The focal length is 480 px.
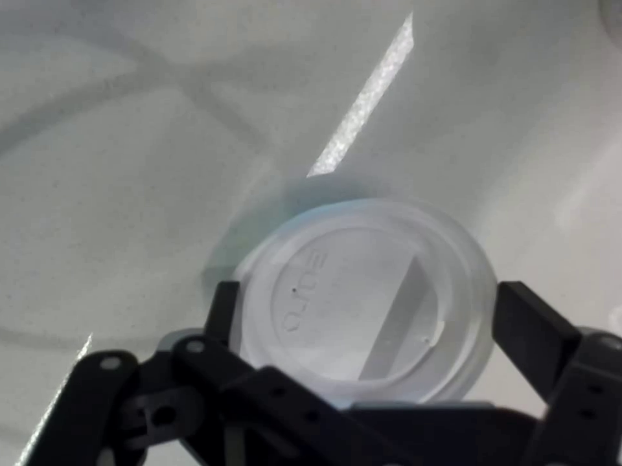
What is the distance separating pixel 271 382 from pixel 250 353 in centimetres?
8.0

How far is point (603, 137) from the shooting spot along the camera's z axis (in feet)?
0.636

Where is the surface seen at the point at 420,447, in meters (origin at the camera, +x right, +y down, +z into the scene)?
(0.020, 0.039, 0.087)

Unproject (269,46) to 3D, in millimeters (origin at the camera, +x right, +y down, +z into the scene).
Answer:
(-13, -59, 149)

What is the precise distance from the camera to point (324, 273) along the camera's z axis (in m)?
0.174

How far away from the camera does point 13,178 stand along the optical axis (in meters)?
0.139

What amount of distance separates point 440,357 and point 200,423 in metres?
0.110

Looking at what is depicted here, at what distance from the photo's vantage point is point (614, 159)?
0.199 metres

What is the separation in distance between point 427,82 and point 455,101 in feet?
0.042

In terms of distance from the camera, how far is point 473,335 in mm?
188

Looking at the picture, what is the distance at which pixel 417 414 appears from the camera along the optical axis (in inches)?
3.77

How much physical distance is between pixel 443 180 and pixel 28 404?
0.168m

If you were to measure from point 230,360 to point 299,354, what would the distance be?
0.075 metres

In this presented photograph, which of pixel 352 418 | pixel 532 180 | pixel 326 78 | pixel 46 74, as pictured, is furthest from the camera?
pixel 532 180

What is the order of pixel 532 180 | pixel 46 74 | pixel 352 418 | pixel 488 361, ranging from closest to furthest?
pixel 352 418, pixel 46 74, pixel 532 180, pixel 488 361

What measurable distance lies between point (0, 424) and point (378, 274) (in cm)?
14.3

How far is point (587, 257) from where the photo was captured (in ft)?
0.688

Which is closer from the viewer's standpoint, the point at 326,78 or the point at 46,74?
the point at 46,74

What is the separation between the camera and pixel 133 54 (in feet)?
0.457

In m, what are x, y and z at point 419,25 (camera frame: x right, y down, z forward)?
(0.036, -0.069, 0.161)

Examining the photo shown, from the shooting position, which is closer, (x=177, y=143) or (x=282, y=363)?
(x=177, y=143)

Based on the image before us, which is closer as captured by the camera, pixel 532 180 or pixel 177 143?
pixel 177 143

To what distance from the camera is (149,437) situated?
0.113 m
